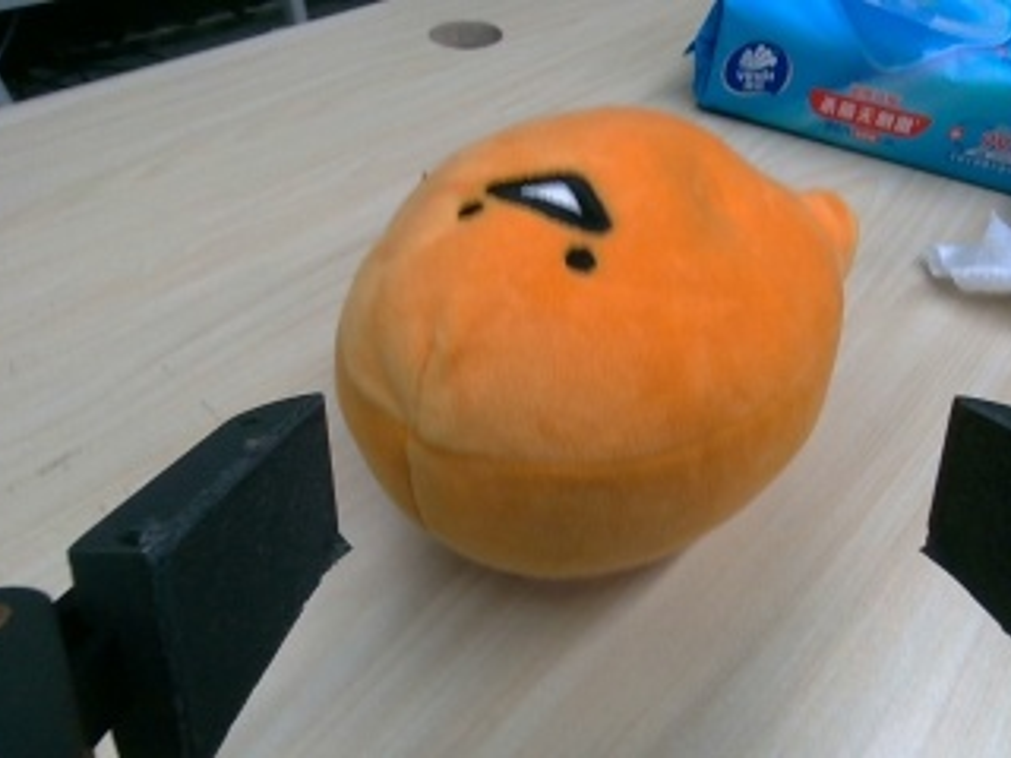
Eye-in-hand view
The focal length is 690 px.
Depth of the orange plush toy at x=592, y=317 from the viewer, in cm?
12.7 cm
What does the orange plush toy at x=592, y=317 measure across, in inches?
4.0 in
